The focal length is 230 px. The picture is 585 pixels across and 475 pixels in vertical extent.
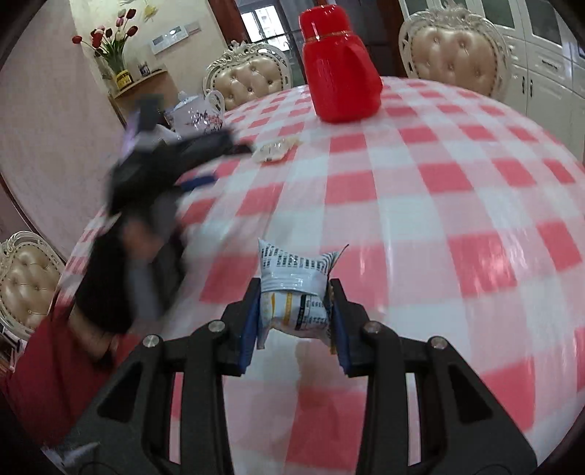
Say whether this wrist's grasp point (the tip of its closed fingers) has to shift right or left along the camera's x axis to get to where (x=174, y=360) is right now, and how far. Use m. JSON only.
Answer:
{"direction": "left", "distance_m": 0.045}

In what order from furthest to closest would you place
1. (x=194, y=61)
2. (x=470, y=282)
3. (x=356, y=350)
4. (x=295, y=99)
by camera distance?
(x=194, y=61), (x=295, y=99), (x=470, y=282), (x=356, y=350)

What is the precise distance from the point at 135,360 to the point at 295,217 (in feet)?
0.644

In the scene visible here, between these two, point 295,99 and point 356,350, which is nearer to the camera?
point 356,350

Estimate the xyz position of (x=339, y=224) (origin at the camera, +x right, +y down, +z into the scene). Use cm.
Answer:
(4.1, -0.3, 20.6)

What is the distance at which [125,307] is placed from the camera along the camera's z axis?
141 mm

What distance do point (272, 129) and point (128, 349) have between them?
18.78 inches

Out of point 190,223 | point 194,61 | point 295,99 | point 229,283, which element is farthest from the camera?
point 194,61

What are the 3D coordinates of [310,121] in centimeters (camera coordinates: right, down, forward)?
(3.1, -22.0, 42.6)

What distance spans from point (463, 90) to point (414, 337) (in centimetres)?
63.5

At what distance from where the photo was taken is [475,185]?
0.594 ft

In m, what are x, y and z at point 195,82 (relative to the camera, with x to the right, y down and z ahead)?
(-0.615, -0.903, 1.071)

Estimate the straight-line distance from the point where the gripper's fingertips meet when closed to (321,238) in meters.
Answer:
0.081

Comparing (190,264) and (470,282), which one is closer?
(470,282)

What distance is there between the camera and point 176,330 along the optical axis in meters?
0.174

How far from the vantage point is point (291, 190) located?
26.9 centimetres

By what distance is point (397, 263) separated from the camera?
15.9 centimetres

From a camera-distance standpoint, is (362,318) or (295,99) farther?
(295,99)

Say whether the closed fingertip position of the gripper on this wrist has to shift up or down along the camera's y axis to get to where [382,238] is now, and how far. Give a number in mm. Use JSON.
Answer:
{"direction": "up", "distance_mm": 28}

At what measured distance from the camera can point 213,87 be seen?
108.5cm

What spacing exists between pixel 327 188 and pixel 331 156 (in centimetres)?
7.2

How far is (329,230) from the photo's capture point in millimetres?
206

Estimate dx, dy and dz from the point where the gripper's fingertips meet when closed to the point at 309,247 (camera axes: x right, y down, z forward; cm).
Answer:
(1.1, -1.9, 6.9)

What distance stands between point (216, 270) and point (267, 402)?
0.449 ft

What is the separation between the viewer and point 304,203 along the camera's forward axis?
24.4cm

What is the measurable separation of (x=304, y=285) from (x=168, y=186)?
5.48 inches

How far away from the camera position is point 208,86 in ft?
3.524
